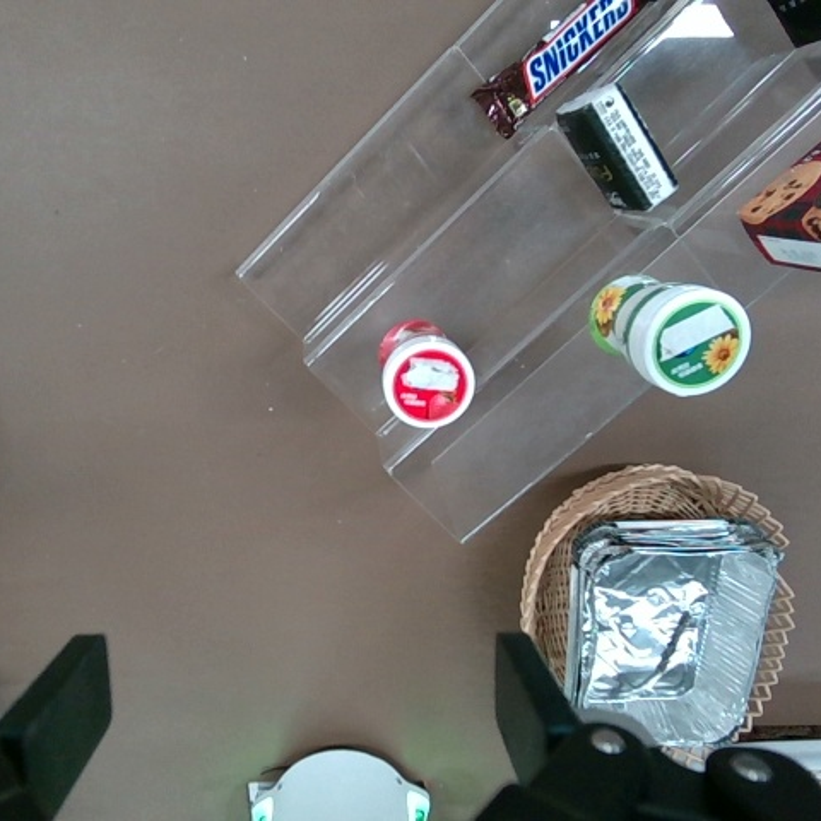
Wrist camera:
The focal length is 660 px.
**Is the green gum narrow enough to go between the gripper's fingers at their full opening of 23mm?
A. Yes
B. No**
B

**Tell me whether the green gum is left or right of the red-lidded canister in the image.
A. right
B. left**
A

